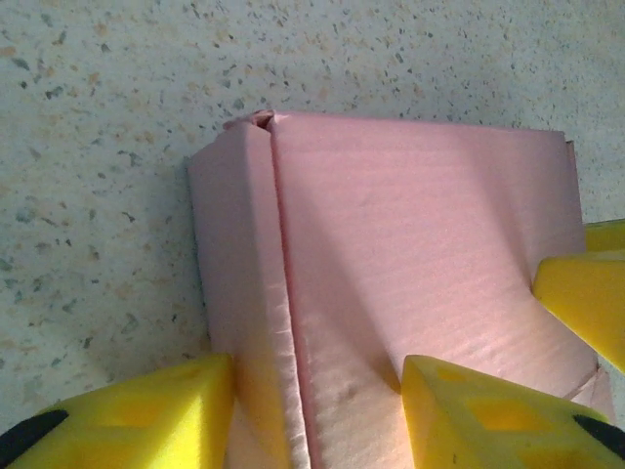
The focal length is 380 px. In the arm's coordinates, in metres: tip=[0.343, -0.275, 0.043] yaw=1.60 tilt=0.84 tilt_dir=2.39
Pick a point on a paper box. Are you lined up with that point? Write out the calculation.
Paper box: at (365, 243)
Spot straight below the gripper: (317, 373)
Offset right in the picture: about 0.004 m
Offset up in the picture: about 0.031 m
Picture right, in the arm's axes = (cos(yaw), sin(yaw)) = (cos(1.60), sin(1.60)) = (-0.029, 1.000)
Picture up, in the arm's axes = (-sin(yaw), cos(yaw)) = (-1.000, -0.029)
Move = offset right * picture right + offset up * picture up = 0.004 * (-0.029, 1.000) + 0.031 * (-1.000, -0.029) = (-0.031, 0.003) m
New position = tip + move = (0.343, -0.275) + (-0.031, 0.003) = (0.312, -0.272) m
Length of the move = sqrt((-0.031)^2 + 0.003^2) = 0.031 m
Lined up (within 0.02 m)? 0.031 >= 0.02, so no
